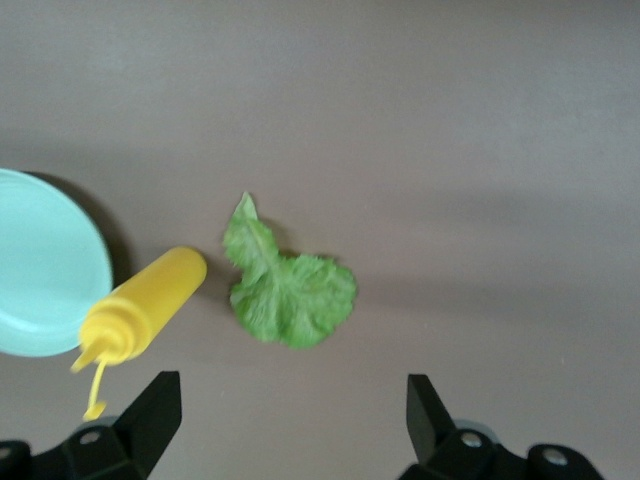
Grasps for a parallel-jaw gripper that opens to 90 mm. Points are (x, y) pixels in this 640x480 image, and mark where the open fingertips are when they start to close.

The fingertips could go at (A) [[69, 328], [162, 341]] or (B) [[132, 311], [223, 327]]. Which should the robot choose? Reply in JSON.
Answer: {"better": "A", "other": "finger_hits_object"}

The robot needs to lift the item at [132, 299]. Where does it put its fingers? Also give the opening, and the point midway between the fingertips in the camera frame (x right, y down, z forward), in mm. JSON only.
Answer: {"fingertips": [[66, 325], [164, 351]], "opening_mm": 71, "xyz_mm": [-146, 68, 271]}

